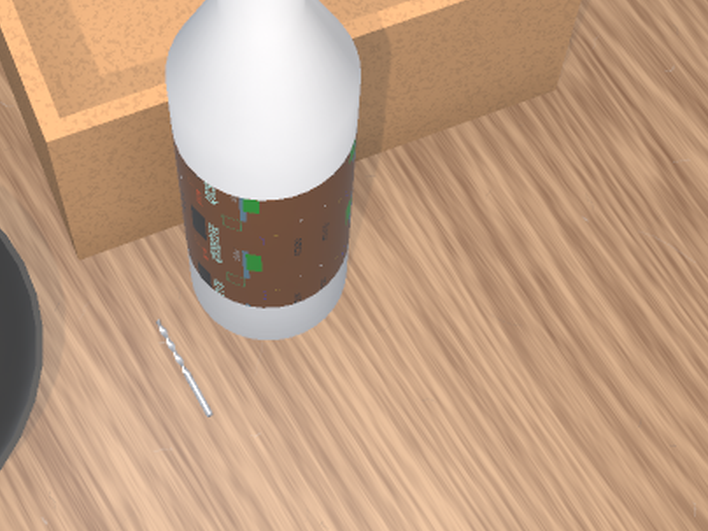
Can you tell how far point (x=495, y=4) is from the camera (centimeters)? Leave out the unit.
76.5
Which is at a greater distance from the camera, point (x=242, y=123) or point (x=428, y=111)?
point (x=428, y=111)
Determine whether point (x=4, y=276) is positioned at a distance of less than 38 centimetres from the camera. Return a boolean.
false
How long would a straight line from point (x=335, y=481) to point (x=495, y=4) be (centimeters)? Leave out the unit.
23.2
